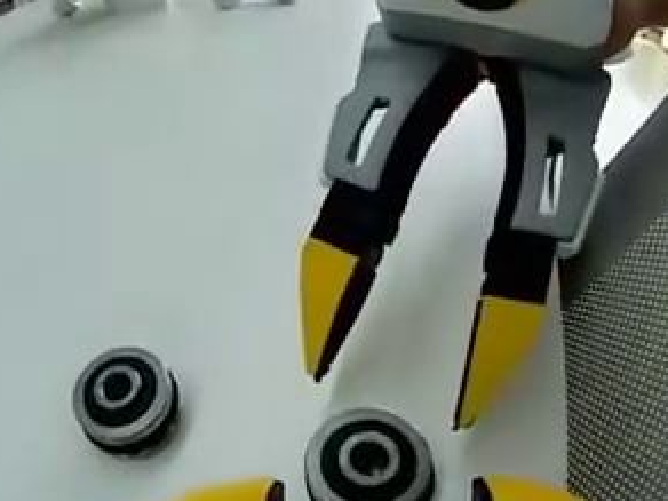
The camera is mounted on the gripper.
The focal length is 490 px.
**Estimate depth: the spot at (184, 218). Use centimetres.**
around 27.0 centimetres

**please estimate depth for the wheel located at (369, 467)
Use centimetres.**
around 14.6 centimetres

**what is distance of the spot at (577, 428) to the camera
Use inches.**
around 7.1 inches

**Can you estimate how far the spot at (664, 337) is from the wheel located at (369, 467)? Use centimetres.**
around 14.0 centimetres

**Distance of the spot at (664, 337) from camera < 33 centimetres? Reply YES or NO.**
YES

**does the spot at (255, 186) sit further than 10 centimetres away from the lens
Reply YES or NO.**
YES

